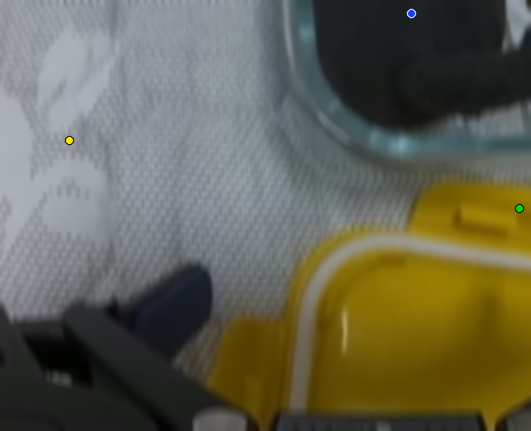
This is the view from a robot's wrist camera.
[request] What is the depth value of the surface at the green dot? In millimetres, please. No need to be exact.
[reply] approx. 181 mm
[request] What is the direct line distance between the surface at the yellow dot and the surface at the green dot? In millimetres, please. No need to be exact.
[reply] approx. 163 mm
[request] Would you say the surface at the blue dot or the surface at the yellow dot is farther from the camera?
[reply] the surface at the yellow dot
